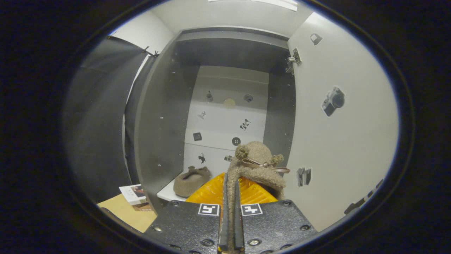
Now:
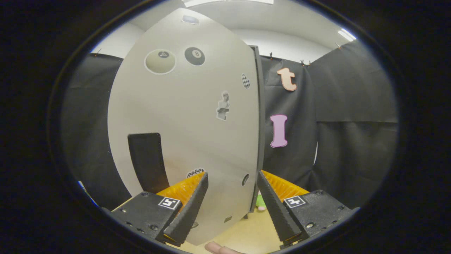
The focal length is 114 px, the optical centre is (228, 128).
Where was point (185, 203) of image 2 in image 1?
on the gripper
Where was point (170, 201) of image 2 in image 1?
on the gripper
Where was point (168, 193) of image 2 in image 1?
on the gripper
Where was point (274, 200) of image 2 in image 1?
on the gripper
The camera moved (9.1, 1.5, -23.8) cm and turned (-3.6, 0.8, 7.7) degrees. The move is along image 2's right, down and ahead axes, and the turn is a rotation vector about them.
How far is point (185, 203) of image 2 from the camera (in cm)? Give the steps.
Match in image 1: it moves with the camera, so can't triangulate
Depth by eye ≈ 7.0 cm
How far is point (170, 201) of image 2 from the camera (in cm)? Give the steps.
Match in image 1: it moves with the camera, so can't triangulate
Depth by eye ≈ 5.8 cm
